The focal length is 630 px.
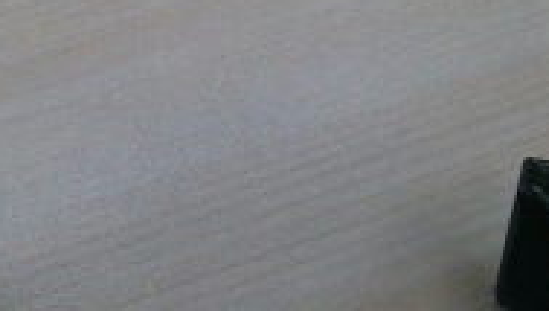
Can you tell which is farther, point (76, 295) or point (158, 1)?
point (158, 1)

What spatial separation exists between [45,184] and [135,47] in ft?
0.103

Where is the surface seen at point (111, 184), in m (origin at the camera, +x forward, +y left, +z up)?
(0.103, 0.027, -0.005)

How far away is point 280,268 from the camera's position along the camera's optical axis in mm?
103

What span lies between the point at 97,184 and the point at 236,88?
31 millimetres

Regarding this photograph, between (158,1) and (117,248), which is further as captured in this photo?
(158,1)

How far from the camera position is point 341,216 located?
0.108 meters

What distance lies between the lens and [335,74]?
0.395ft

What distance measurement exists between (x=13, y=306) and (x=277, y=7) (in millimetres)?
74

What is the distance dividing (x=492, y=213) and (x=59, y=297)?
72mm

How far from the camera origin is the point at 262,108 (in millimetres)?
114

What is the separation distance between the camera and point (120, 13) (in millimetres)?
118

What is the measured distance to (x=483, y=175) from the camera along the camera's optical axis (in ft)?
0.381

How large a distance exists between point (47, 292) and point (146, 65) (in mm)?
45

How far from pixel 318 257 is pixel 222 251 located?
0.015 meters

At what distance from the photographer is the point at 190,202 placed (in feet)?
0.343

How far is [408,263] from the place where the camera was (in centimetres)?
10.7

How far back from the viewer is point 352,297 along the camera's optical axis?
4.05 inches

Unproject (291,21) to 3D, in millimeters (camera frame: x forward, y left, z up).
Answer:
(124, -3, 26)

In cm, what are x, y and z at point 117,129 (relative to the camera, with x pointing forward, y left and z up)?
(10.8, 2.7, 0.5)
